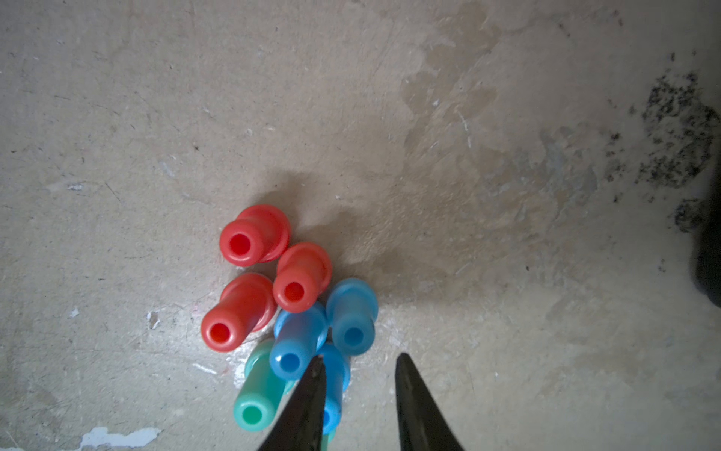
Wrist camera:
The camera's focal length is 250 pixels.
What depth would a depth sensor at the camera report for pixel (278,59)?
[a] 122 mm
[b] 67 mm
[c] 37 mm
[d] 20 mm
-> [a] 122 mm
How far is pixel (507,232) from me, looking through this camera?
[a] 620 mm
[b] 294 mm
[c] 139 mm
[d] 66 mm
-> [c] 139 mm
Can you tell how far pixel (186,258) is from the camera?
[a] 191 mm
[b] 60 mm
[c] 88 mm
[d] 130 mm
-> [d] 130 mm
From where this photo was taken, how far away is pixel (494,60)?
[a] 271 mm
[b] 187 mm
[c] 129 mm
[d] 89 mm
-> [c] 129 mm
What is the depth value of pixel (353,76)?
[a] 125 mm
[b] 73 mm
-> [a] 125 mm
